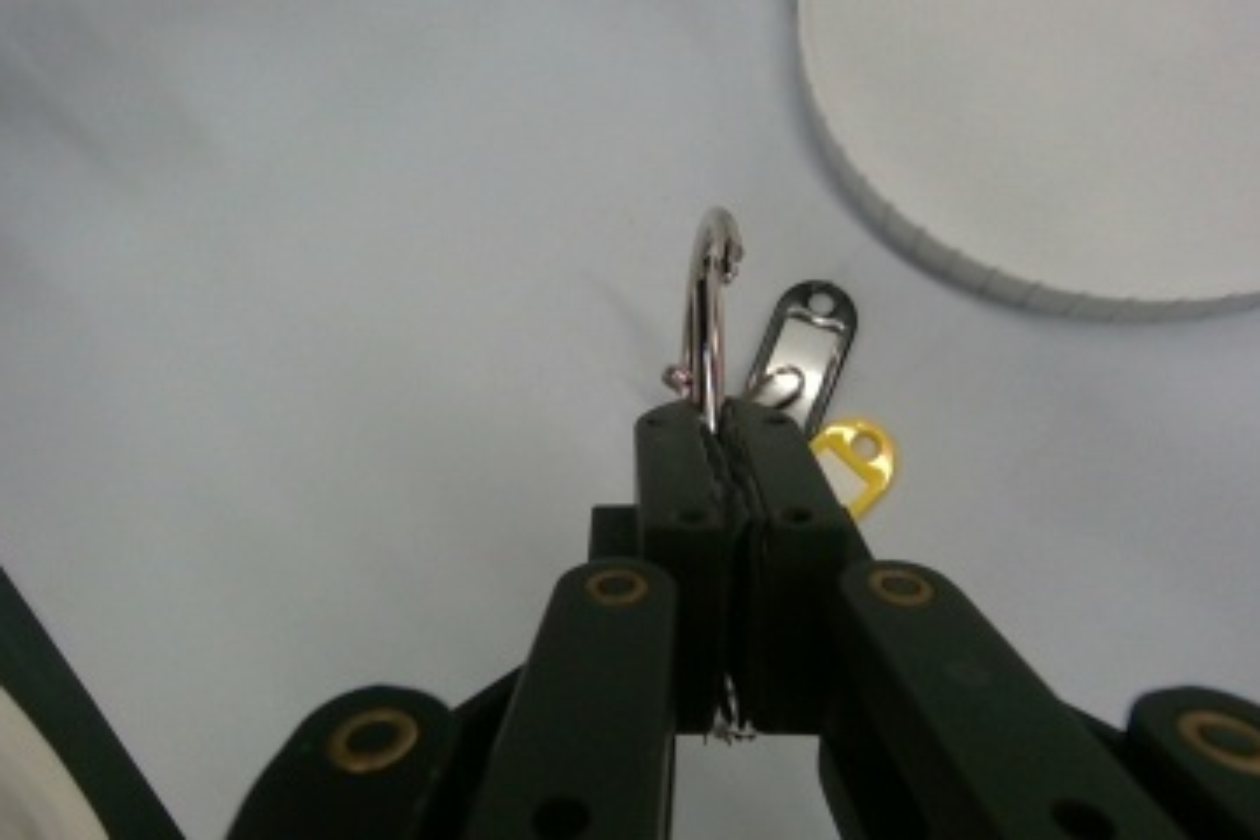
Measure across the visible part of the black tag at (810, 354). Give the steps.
Real span ≈ 2.1 cm
Edge pixels: (765, 338), (841, 366)
Span in the image = √((841 - 765)² + (366 - 338)²) = 81 px
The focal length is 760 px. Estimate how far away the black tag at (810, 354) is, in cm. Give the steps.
Distance = focal length × real span / span in the image = 760 × 2.1 / 81 = 19.7 cm
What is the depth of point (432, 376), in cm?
22.8
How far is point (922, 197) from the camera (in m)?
0.190
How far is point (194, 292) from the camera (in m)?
0.252
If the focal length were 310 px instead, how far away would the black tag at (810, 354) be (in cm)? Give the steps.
Distance = focal length × real span / span in the image = 310 × 2.1 / 81 = 8.0 cm
